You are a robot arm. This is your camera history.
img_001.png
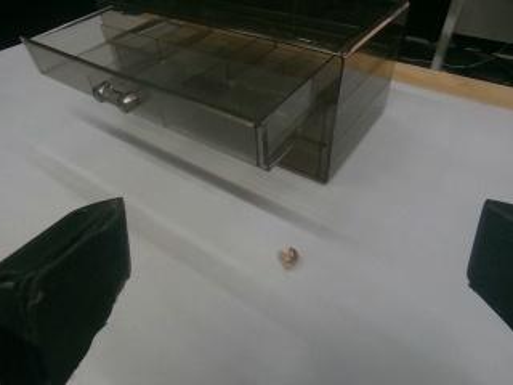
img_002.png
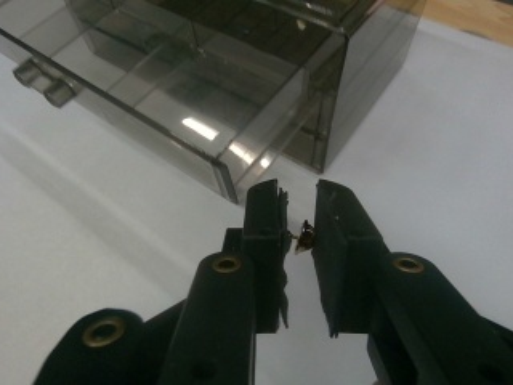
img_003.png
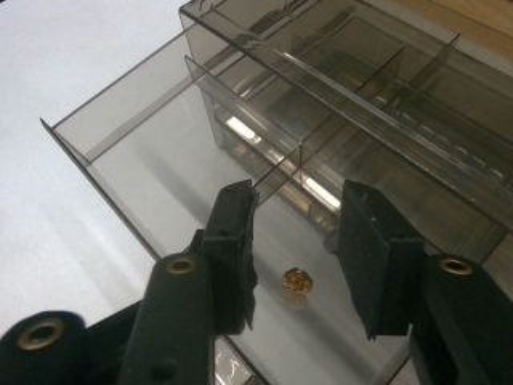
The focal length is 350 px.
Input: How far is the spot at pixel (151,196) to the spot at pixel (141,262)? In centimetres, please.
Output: approx. 4.4 cm
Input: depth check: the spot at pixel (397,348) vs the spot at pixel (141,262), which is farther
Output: the spot at pixel (141,262)
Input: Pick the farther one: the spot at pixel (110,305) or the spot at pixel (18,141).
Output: the spot at pixel (18,141)
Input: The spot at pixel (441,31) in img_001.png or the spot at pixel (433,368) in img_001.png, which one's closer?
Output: the spot at pixel (433,368) in img_001.png
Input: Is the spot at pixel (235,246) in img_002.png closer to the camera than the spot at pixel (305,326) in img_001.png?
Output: yes
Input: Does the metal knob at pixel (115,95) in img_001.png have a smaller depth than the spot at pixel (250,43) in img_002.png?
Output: no
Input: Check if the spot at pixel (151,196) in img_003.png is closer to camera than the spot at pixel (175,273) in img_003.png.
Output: no
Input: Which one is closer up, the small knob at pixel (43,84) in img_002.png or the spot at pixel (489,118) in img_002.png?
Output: the small knob at pixel (43,84) in img_002.png
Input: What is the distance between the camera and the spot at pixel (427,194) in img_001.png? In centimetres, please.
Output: approx. 26.8 cm
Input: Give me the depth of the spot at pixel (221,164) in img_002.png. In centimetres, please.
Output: approx. 12.3 cm
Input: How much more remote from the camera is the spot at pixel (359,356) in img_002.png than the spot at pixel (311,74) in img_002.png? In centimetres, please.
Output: approx. 2.4 cm
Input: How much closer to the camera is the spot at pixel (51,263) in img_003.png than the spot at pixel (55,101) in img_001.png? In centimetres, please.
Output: 17.9 cm
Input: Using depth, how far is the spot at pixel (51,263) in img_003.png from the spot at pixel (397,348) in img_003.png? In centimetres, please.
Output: approx. 20.4 cm
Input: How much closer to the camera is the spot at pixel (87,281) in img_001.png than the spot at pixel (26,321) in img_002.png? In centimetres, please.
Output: 12.7 cm
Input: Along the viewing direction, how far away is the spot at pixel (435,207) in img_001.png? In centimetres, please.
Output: approx. 25.9 cm
